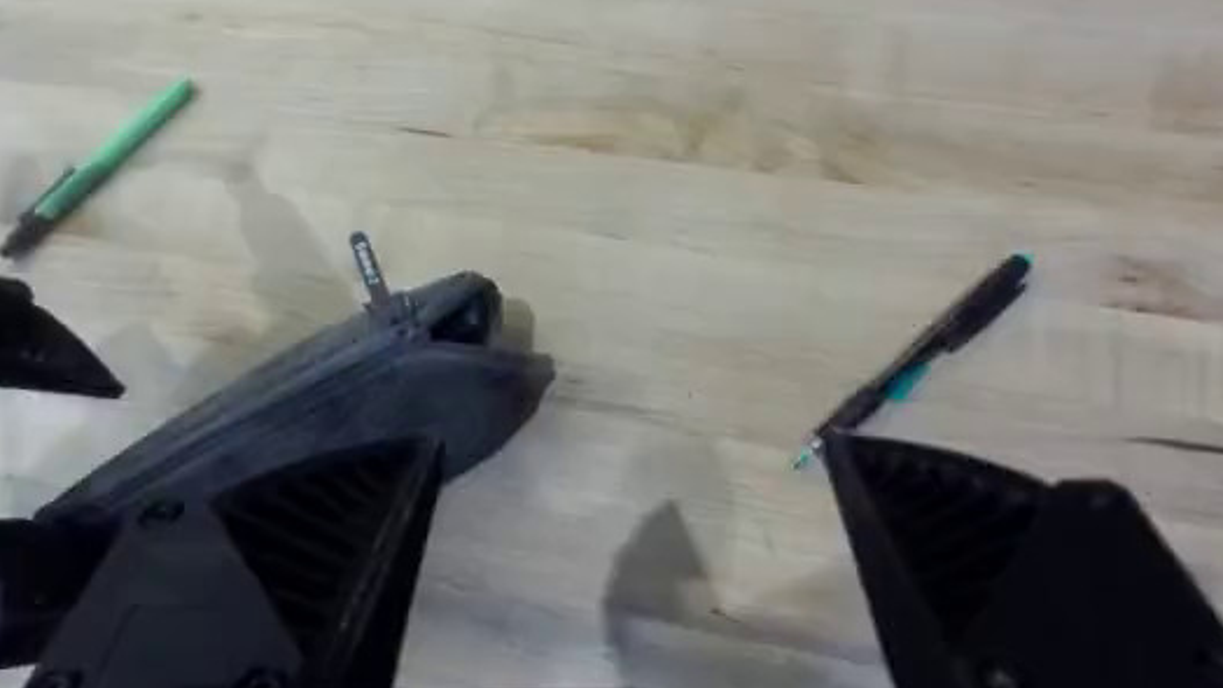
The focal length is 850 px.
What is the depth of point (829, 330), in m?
0.410
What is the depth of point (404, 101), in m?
0.475
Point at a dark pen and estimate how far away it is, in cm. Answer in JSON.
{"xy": [995, 292], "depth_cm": 39.4}
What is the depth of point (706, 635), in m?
0.387
